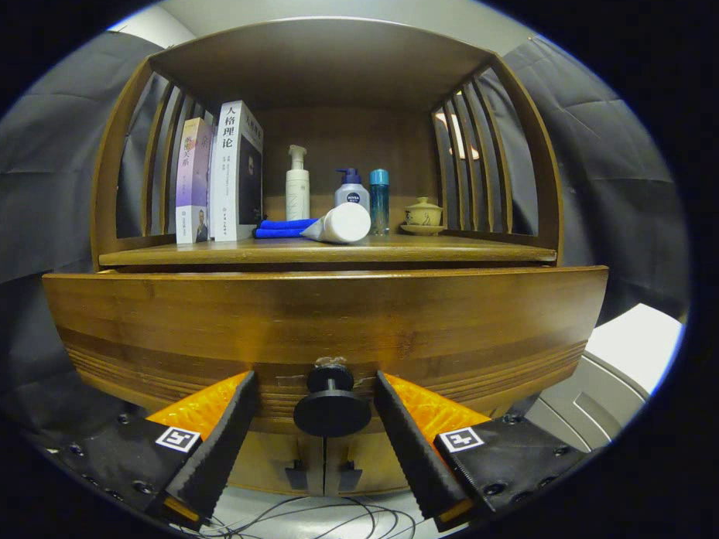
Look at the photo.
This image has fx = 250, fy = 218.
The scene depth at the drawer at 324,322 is 137 mm.
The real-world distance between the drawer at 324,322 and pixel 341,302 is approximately 16 mm.
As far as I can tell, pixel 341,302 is 136 mm from the camera.
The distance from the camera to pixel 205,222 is 346 mm.
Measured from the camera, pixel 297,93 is 406 mm away.
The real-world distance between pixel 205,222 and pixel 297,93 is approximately 375 mm.
